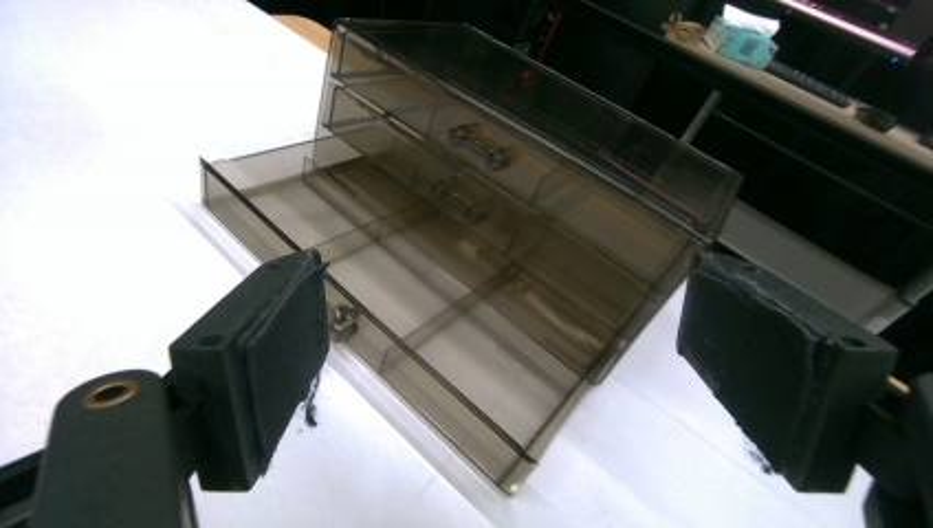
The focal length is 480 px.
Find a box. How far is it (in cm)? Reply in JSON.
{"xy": [507, 214], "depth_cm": 25.3}
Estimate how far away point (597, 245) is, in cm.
23.3
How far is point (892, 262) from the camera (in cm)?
132.7
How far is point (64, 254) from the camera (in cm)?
21.7
